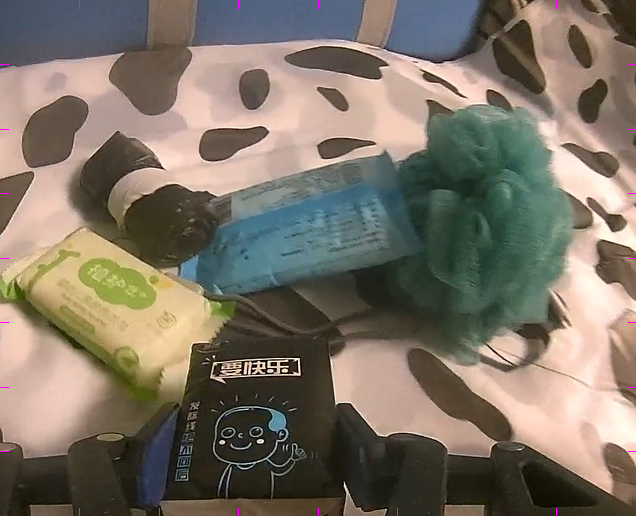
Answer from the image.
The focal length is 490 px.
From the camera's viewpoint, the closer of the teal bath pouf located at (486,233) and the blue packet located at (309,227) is the teal bath pouf.
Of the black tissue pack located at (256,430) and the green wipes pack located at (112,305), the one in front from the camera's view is the black tissue pack.
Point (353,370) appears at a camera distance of 0.230 meters.
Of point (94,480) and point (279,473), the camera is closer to point (94,480).
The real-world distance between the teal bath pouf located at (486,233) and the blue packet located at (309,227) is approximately 0.091 meters.
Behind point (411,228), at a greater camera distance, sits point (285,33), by 0.210 meters.
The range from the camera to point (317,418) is 0.125 meters.
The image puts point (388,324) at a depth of 0.254 meters.
